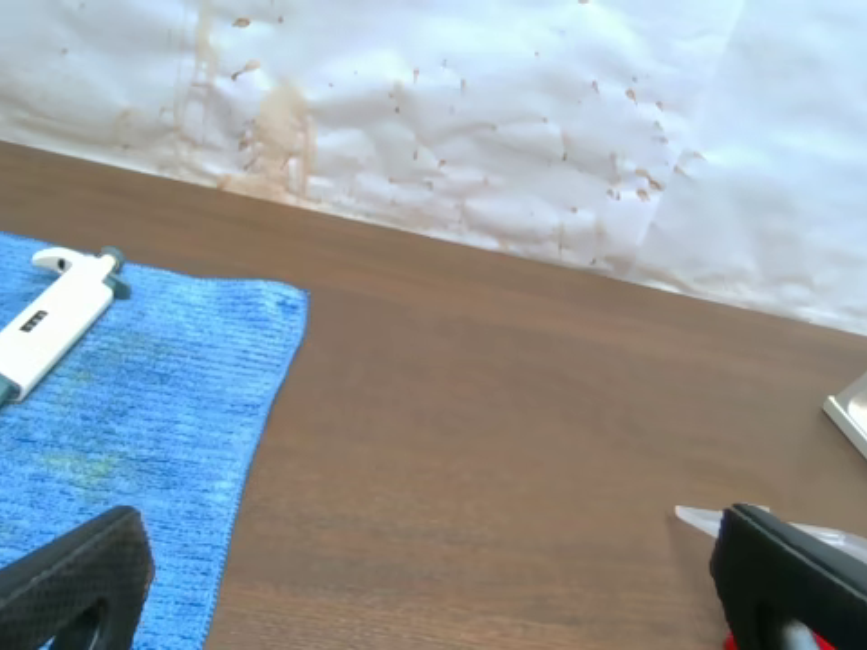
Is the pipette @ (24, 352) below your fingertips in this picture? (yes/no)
no

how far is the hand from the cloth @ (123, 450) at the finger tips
9.8 inches

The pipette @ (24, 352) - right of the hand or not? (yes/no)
no

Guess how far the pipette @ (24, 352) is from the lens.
12.0 inches

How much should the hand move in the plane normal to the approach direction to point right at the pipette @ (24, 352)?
left 8.6 inches, down 2.9 inches

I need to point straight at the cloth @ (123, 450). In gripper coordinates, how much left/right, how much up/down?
left 6.2 inches, down 4.4 inches

